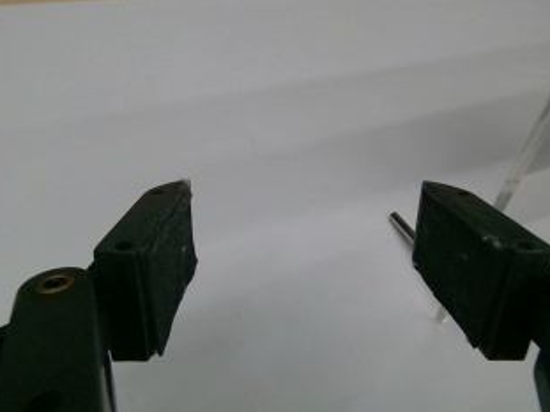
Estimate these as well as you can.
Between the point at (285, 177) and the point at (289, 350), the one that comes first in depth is the point at (289, 350).
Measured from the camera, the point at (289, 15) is forty centimetres away.
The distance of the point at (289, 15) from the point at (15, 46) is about twenty-five centimetres.
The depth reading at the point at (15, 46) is thirty-one centimetres.
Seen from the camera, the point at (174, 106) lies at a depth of twenty-nine centimetres.
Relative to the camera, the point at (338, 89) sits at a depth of thirty-three centimetres.
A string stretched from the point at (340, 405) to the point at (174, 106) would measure twenty-three centimetres.
